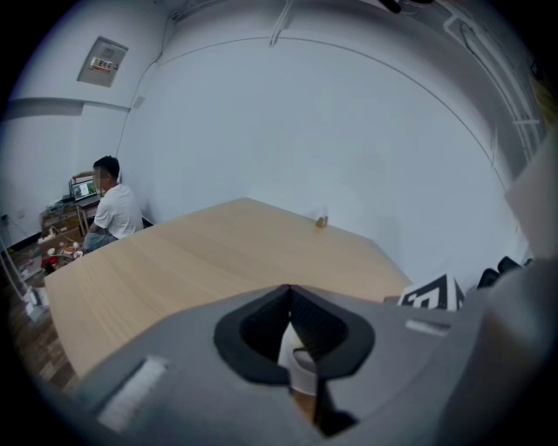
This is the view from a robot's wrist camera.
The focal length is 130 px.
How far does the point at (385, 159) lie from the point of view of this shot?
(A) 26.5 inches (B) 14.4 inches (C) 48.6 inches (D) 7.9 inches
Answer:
(A) 26.5 inches
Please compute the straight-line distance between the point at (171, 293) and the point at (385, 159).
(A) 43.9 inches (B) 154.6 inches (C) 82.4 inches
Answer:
(A) 43.9 inches
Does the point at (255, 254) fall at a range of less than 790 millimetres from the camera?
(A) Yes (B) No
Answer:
(A) Yes
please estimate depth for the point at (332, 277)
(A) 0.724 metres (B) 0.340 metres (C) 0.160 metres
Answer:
(B) 0.340 metres
